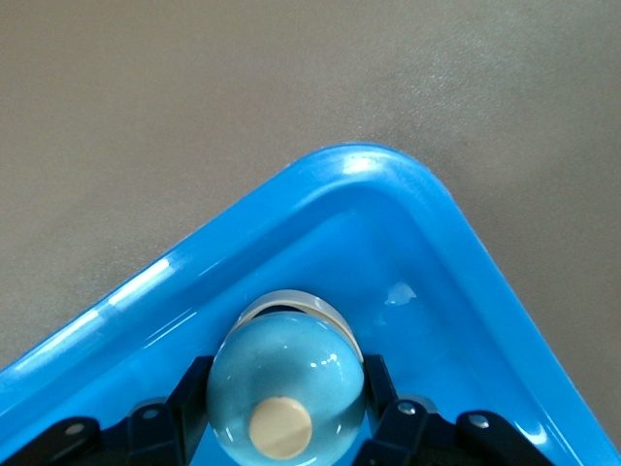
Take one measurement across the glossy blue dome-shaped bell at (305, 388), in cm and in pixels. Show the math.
Real size ≈ 5.3 cm
Edges: (208, 388), (363, 388)
Size in the image = 363 − 208 = 155 px
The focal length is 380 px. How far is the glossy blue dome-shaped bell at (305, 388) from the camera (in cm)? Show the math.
Depth = focal length × real size ÷ size in the image = 380 × 5.3 ÷ 155 = 13.0 cm
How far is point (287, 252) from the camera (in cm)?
15.6
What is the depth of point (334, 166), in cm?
12.3
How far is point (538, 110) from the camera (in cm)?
15.4
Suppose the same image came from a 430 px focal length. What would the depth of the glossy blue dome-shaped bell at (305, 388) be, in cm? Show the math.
Depth = focal length × real size ÷ size in the image = 430 × 5.3 ÷ 155 = 14.7 cm
